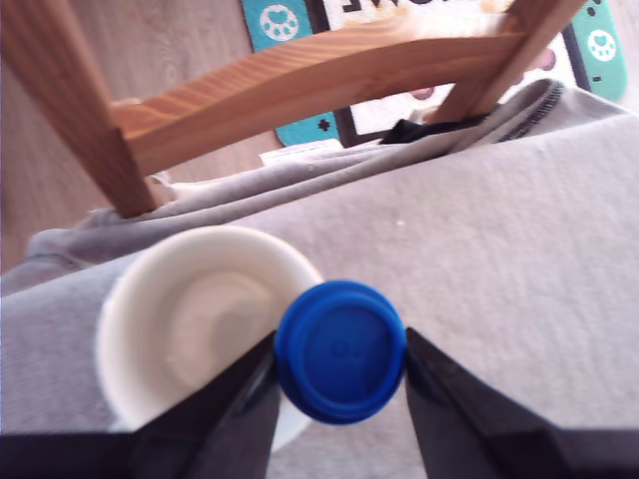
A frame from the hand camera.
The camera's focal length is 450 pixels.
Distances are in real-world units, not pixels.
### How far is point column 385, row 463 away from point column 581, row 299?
roughly 0.159 metres

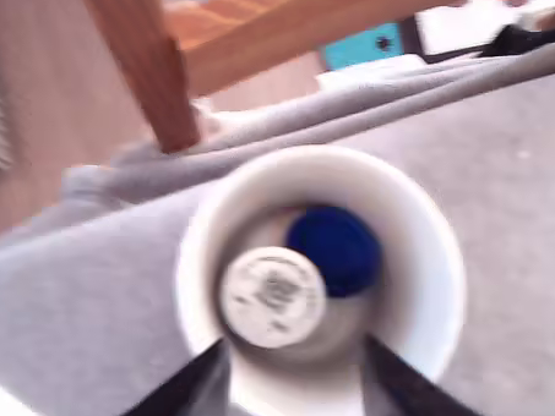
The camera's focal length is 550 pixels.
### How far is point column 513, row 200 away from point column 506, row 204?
roughly 0.004 metres

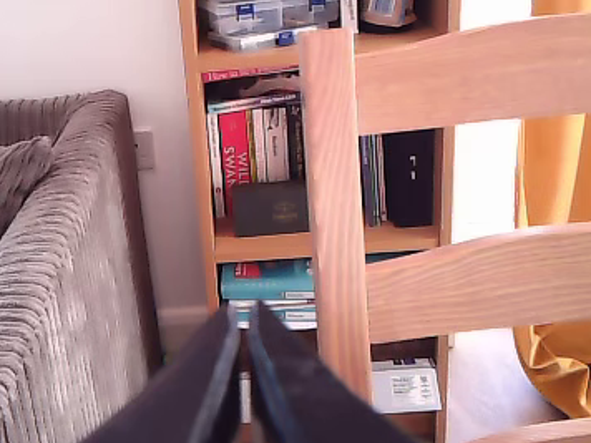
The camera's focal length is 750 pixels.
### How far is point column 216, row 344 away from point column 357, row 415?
roughly 0.027 metres

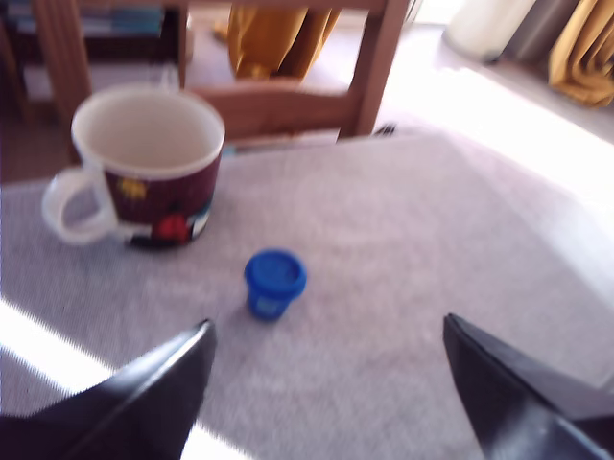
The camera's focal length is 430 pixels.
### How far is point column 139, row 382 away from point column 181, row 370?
roughly 0.015 metres

